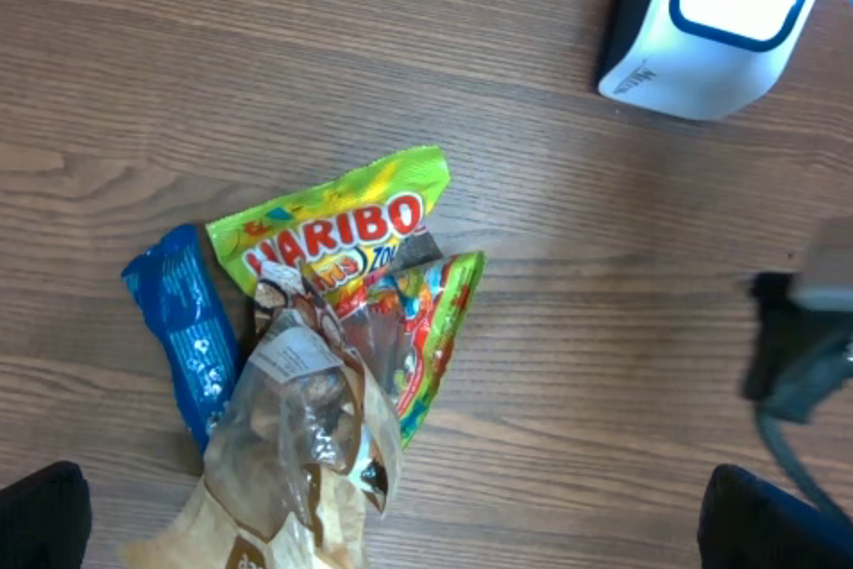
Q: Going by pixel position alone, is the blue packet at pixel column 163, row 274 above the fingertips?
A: yes
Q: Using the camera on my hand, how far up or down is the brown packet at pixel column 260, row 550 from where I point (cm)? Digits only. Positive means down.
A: 15.6
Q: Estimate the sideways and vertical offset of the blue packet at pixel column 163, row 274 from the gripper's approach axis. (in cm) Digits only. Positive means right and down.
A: (-11.6, 5.3)
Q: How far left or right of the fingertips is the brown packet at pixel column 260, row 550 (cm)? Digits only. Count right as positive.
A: -5.9
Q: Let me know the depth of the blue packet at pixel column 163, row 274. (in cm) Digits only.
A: 30.2
